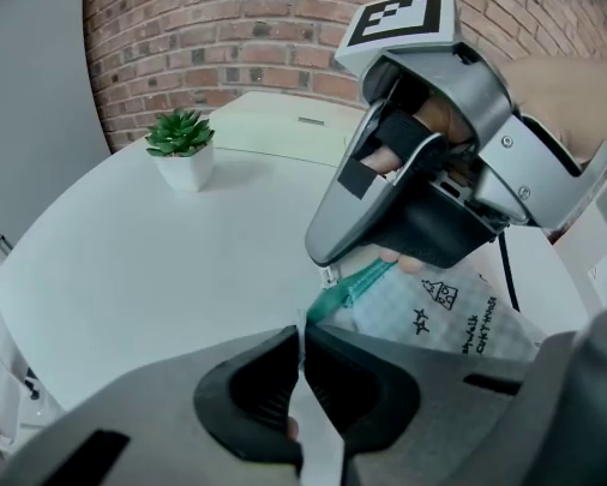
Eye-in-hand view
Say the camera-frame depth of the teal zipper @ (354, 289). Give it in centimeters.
11.9cm
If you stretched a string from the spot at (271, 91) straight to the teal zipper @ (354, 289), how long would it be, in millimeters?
500mm
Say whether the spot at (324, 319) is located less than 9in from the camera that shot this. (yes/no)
Yes
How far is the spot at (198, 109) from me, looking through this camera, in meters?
0.408m
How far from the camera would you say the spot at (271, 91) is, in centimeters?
37.4cm
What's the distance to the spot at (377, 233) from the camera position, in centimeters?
11.4cm
